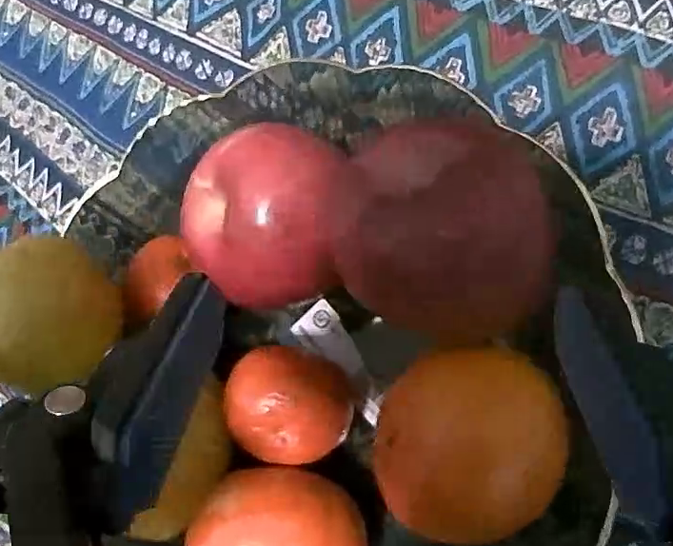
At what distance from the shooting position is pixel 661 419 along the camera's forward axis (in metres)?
0.074

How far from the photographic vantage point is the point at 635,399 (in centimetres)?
7.8

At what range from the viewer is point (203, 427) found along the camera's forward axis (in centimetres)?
20.9

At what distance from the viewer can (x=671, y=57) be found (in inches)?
7.59

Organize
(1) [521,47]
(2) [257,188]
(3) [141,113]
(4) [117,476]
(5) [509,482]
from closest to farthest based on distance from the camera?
(4) [117,476]
(5) [509,482]
(2) [257,188]
(1) [521,47]
(3) [141,113]

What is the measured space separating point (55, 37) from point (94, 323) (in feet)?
0.764

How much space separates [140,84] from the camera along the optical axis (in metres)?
0.308

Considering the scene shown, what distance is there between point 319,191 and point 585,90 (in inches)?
4.54

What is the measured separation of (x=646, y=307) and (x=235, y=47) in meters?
0.230

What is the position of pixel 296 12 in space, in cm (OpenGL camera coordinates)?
(-2.1, 12.6, -26.7)

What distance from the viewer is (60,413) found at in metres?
0.080

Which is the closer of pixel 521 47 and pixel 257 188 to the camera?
pixel 257 188

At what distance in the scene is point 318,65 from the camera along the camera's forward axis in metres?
0.220

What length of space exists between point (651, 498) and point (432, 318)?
3.97 inches

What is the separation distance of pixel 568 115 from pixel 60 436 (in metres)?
0.209

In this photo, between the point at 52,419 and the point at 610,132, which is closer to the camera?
the point at 52,419

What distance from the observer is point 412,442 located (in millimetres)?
165

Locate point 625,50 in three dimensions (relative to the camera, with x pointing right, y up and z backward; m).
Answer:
(0.116, 0.085, -0.201)

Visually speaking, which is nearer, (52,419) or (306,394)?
(52,419)

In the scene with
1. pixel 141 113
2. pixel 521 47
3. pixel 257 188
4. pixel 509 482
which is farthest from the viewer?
pixel 141 113

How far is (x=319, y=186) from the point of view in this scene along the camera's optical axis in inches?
7.61

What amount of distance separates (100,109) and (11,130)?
0.081m

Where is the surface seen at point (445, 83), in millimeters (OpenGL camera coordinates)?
(38, 66, -195)
